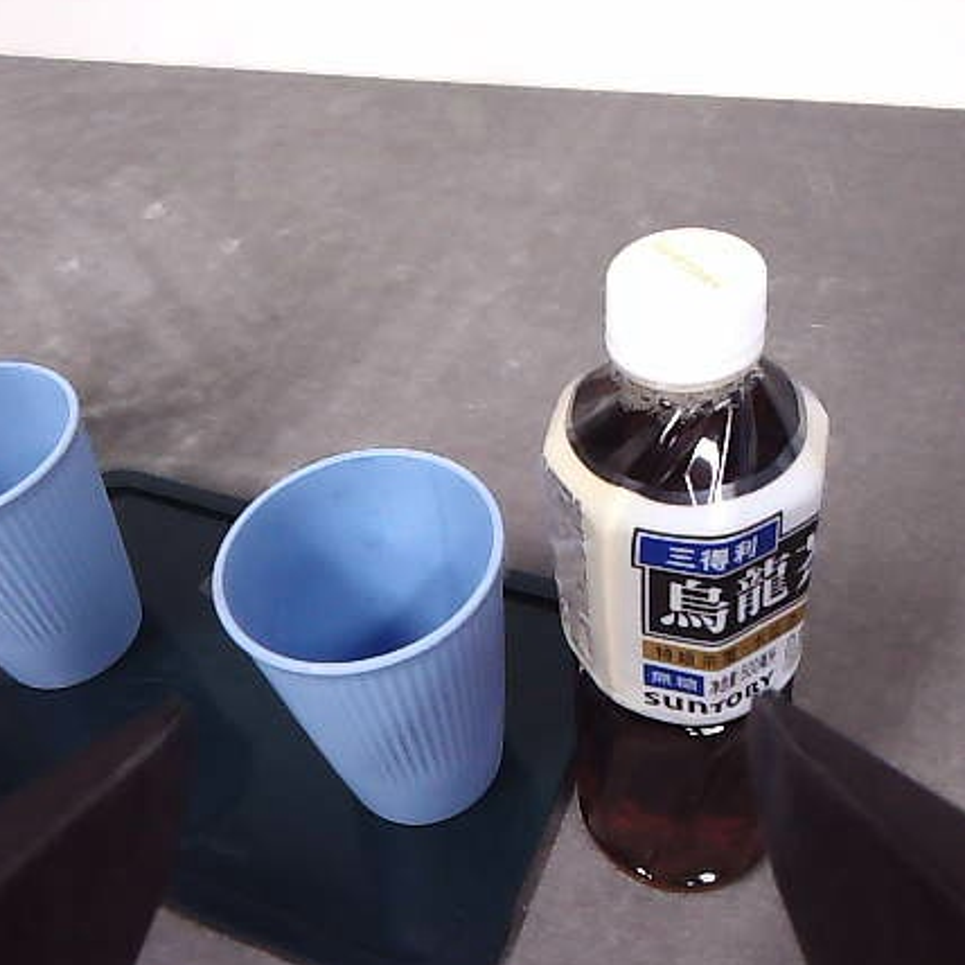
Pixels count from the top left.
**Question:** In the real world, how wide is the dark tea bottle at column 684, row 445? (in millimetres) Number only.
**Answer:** 56

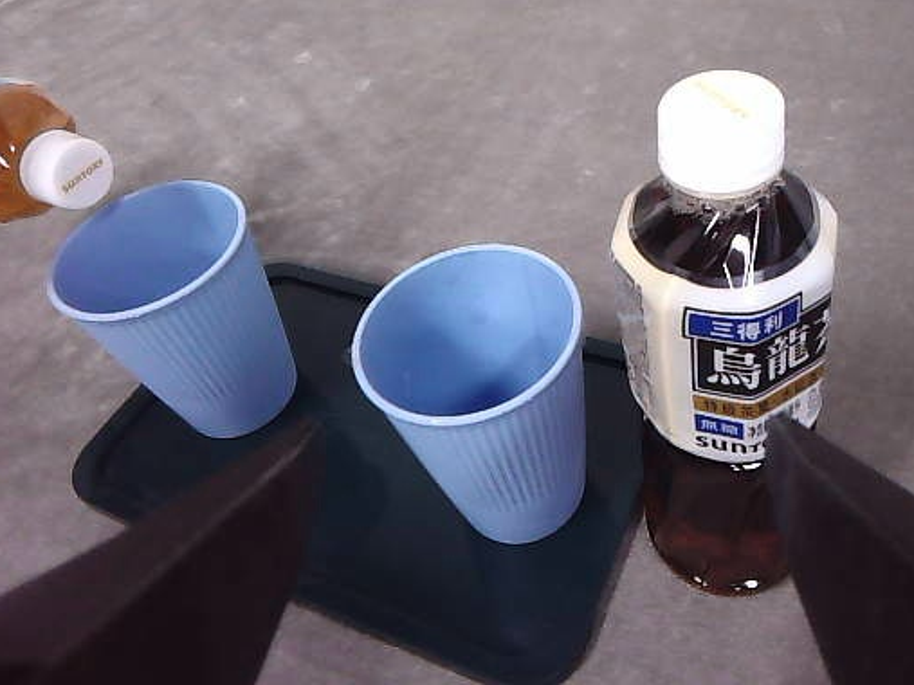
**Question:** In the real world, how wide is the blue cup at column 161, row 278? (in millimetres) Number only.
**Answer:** 77

